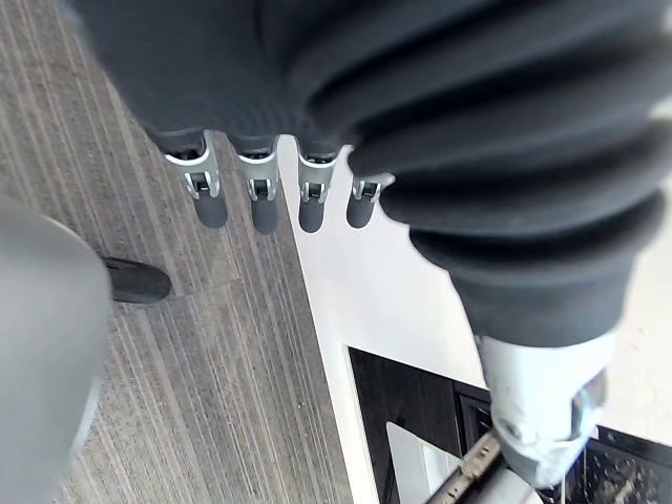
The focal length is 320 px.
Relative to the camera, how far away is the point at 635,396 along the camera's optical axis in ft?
0.830

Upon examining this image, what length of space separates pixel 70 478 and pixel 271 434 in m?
0.336

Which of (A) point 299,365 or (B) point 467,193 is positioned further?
(A) point 299,365

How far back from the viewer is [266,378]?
682 mm

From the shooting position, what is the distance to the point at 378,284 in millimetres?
485

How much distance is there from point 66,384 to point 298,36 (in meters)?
0.148

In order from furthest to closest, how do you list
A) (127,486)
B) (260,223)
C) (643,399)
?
1. (127,486)
2. (643,399)
3. (260,223)

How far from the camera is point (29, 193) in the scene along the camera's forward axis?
16.82 inches

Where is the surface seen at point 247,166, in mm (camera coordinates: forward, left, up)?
(134, 41, 40)

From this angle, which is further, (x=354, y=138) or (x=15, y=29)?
(x=15, y=29)

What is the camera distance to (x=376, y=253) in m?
0.494

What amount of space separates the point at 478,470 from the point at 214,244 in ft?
1.939

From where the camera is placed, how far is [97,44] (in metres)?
0.056

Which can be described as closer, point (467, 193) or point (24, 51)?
point (467, 193)

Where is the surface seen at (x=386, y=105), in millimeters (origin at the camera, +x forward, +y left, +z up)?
(53, -7, 26)

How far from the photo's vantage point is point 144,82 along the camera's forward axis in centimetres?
6.4

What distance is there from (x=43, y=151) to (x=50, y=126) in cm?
3.7

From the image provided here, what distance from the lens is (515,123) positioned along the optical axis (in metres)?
0.045

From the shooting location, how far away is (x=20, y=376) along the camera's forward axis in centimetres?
10.8

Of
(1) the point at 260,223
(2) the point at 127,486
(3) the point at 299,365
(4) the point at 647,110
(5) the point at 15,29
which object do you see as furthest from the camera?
(3) the point at 299,365

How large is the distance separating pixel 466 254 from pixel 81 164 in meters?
0.583

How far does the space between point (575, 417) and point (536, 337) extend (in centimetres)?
2.6

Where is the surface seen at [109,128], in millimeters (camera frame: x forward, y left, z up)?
(481, 353, 199)
